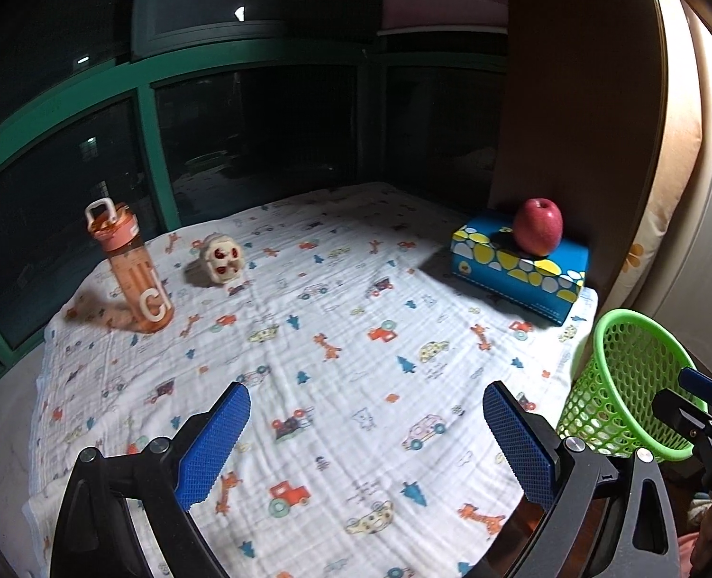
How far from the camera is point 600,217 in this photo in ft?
1.212

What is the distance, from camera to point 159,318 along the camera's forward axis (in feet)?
1.308

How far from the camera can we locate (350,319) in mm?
423

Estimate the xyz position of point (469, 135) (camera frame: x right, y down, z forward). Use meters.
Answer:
(0.284, -0.395, 0.631)

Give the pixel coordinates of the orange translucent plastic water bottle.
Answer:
(133, 270)

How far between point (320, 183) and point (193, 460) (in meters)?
0.846

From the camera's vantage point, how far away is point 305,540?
188mm

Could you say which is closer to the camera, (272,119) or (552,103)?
(552,103)

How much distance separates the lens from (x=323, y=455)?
0.263 meters

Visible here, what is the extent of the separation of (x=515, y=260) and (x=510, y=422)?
368mm

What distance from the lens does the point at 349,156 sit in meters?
0.843

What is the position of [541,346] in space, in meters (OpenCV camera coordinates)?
(0.264, 0.079, 0.351)

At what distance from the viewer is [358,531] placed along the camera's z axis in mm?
196

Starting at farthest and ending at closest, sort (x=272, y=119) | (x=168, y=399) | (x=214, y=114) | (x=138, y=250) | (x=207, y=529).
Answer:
(x=272, y=119), (x=214, y=114), (x=138, y=250), (x=168, y=399), (x=207, y=529)

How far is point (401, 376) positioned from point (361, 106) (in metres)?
0.789

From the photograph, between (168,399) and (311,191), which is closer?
(168,399)

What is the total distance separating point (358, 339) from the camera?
39.2cm

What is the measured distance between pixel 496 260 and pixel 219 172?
0.626 metres
